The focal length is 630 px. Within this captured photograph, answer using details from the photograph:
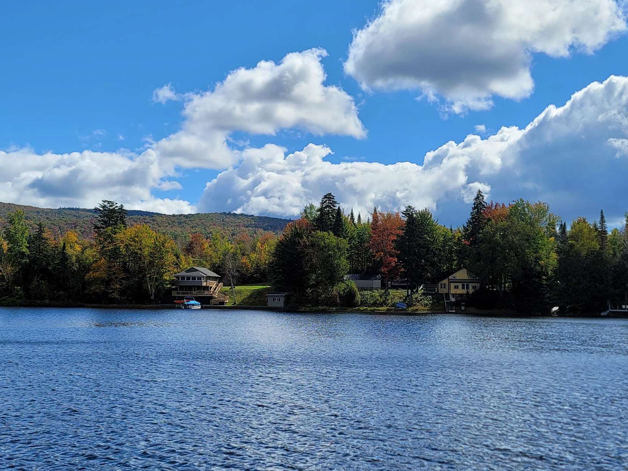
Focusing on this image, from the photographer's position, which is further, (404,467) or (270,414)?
(270,414)

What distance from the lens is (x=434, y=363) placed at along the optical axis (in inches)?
2211

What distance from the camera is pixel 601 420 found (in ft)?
105

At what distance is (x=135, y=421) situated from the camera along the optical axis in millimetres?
30915

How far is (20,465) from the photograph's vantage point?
22759mm

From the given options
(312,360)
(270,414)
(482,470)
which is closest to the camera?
(482,470)

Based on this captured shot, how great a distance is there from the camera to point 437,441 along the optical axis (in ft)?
89.9

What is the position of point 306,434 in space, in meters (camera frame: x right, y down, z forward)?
(-0.37, 9.27, 28.55)

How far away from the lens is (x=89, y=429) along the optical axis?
2911 cm

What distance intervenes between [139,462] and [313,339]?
183 ft

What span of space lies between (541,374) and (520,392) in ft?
30.4

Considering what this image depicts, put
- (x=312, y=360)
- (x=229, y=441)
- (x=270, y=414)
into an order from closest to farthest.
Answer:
(x=229, y=441)
(x=270, y=414)
(x=312, y=360)

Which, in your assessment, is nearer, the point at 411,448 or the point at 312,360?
the point at 411,448

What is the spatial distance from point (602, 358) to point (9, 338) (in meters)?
67.3

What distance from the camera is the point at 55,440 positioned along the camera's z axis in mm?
26865

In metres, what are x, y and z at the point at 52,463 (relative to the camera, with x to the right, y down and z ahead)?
(-9.88, 8.69, 23.18)

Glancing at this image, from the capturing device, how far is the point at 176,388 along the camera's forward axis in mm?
41075

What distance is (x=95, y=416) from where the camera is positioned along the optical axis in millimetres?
31961

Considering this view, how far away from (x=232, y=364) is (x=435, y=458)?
3246 cm

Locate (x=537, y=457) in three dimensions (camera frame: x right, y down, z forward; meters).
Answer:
(8.90, 8.91, 24.80)

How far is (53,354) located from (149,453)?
131 feet

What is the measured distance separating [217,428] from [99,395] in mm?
12527

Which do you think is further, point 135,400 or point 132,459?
point 135,400
